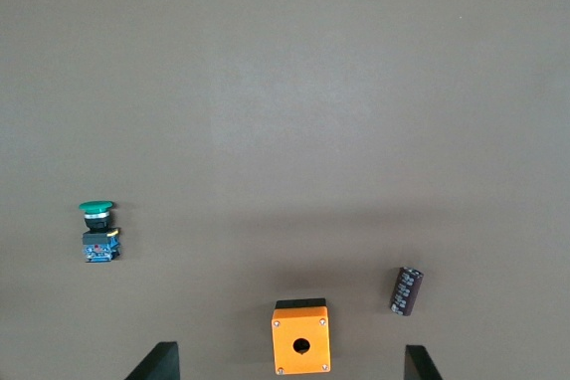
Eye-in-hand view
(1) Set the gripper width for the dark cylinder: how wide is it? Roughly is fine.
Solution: 34 millimetres
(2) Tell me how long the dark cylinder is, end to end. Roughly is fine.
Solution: 67 millimetres
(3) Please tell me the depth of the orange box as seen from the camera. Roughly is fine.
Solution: 511 millimetres
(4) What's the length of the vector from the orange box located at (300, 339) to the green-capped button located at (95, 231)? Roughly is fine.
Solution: 305 millimetres
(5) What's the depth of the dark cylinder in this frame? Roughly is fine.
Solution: 523 millimetres
